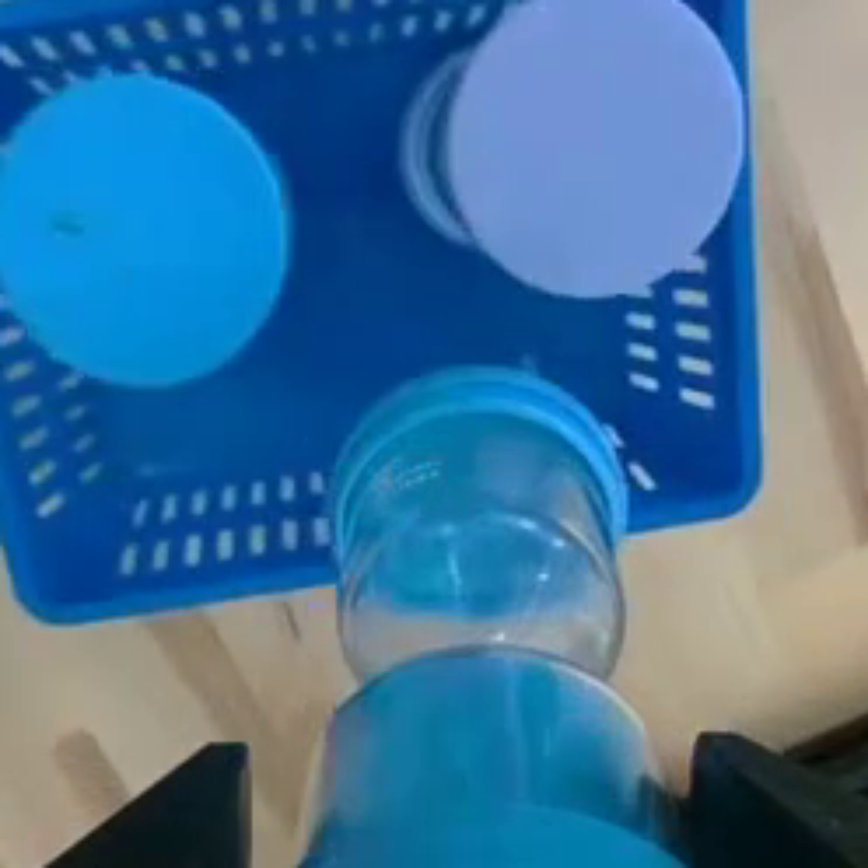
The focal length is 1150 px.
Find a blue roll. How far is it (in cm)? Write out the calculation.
Pixel: (141, 225)
Endpoints: (136, 71), (136, 386)
Apparent span = 386 - 71 = 315 px
Actual span: about 5.0 cm
Depth = focal length * actual span / apparent span = 1150 * 5.0 / 315 = 18.3 cm
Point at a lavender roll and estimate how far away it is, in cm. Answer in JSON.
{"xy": [596, 127], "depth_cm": 18.7}
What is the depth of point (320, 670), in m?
0.303
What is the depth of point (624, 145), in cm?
18.8
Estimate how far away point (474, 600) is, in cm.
11.7
